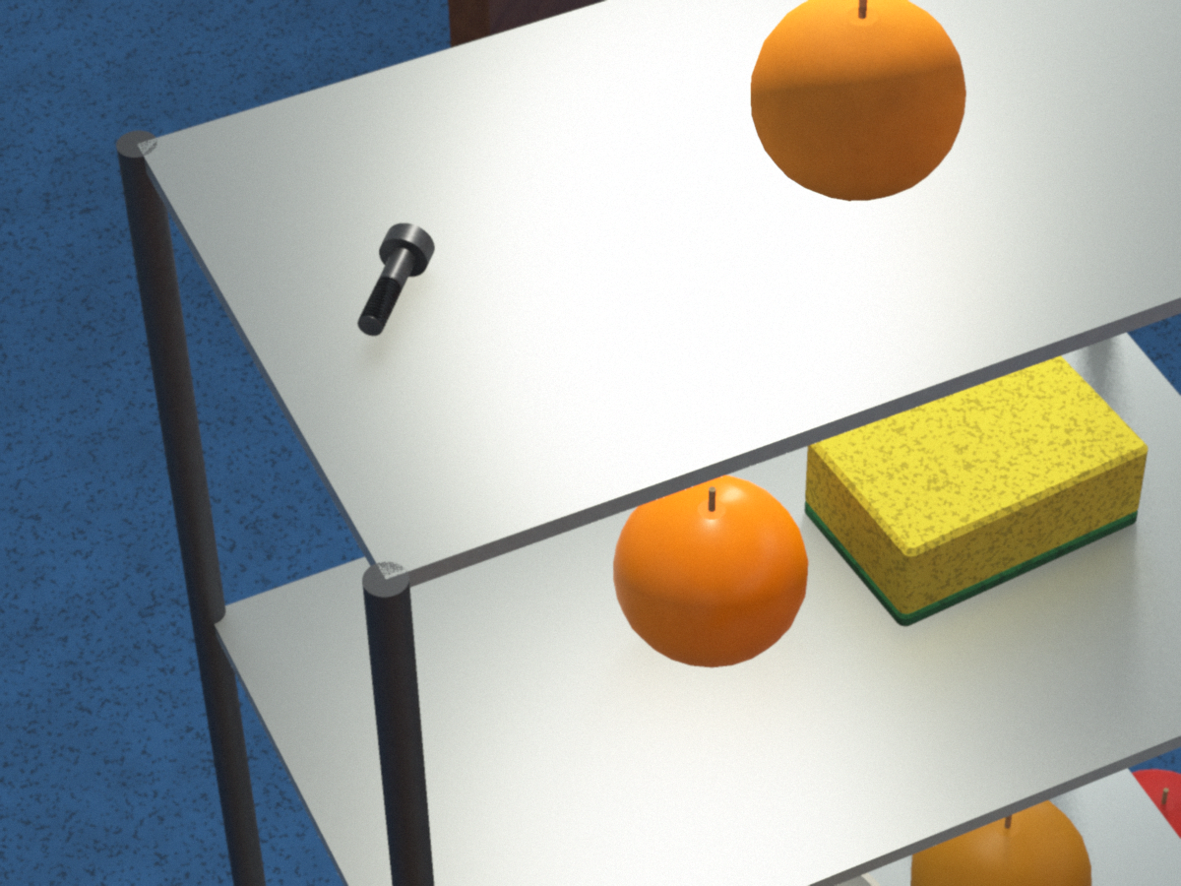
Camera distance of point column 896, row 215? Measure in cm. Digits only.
96.4
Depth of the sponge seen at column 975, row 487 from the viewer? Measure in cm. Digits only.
113.4
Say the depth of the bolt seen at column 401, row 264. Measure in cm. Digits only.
93.6
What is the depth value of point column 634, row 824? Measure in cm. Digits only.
108.3
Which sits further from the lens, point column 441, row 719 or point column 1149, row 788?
point column 1149, row 788
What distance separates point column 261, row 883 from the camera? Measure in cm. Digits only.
126.5
